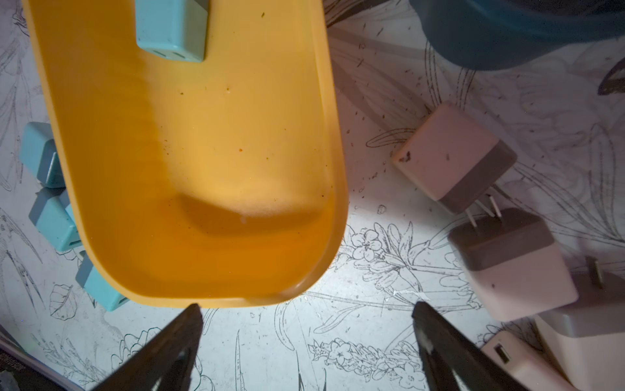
### If the camera's axes are x forward, y left, z up, what are the coordinates of the teal plug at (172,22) relative to the camera, in centimetres?
14.5, 8.9, 10.5

